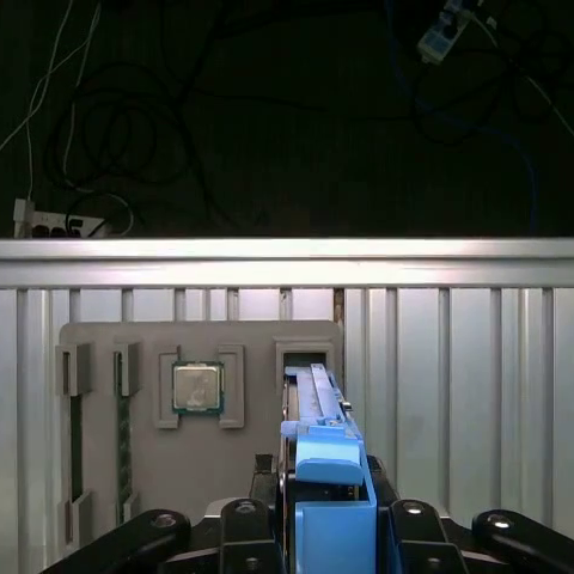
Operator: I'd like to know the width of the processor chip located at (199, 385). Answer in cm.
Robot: Approx. 3 cm
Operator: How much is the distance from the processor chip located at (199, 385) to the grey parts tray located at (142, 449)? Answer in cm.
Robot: Approx. 7 cm
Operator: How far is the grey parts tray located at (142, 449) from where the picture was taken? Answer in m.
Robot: Approx. 0.35 m
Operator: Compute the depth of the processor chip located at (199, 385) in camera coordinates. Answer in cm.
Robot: Approx. 34 cm
